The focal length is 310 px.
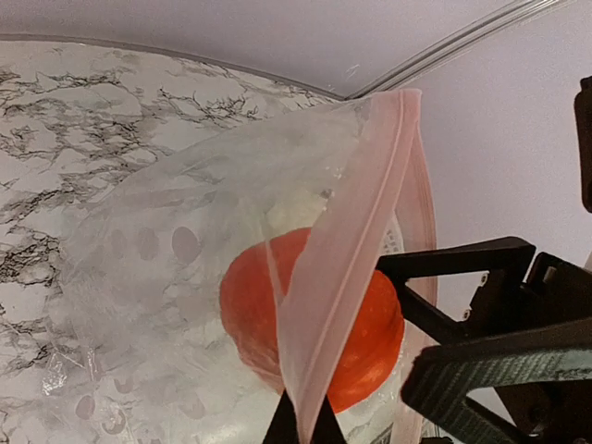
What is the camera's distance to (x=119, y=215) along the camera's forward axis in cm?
31.5

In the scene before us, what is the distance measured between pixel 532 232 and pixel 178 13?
704 millimetres

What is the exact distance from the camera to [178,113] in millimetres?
397

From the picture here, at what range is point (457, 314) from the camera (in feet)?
1.927

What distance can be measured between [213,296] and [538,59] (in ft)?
2.328

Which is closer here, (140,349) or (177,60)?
(140,349)

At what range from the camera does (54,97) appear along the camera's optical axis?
27.7 cm

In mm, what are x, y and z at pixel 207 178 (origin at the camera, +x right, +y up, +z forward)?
(-125, 65, 399)

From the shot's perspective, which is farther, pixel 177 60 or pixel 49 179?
pixel 177 60

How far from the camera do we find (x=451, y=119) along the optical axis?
58.6 cm

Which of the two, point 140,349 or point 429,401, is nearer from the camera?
point 429,401

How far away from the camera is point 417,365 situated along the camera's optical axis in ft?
0.202

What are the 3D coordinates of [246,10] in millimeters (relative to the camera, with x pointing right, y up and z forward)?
(-84, 330, 391)

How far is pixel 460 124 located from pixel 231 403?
64.8 cm

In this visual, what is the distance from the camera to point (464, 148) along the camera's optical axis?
1.873 feet

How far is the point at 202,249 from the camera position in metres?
0.374

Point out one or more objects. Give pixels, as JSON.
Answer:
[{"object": "pale pink zipper", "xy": [347, 250]}]

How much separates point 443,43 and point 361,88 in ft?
0.740
